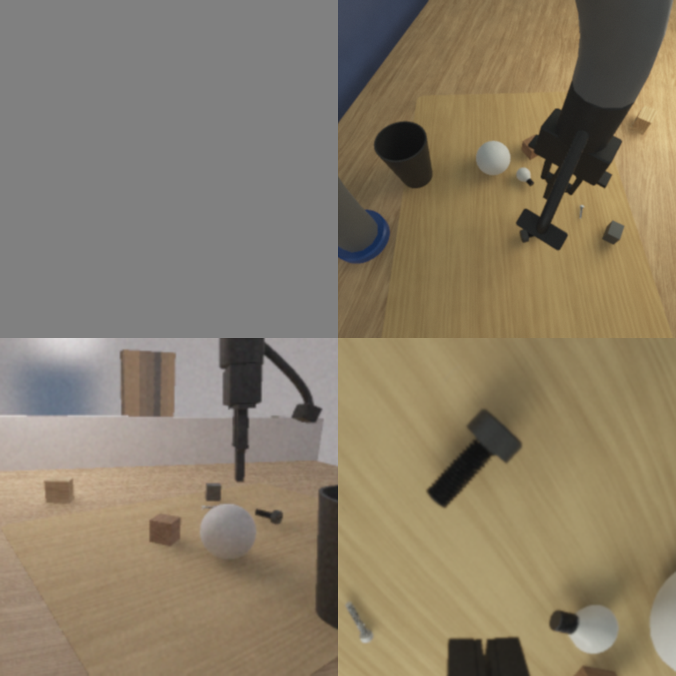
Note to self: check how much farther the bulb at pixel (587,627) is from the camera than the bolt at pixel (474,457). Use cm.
4.1 cm.
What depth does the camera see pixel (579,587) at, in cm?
20.0 cm.
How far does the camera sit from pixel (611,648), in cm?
22.8 cm.
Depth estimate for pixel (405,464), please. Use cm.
15.4 cm.
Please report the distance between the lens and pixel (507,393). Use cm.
15.2 cm.
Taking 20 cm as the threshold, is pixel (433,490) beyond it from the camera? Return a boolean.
False
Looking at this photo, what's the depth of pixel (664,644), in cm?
17.8 cm.
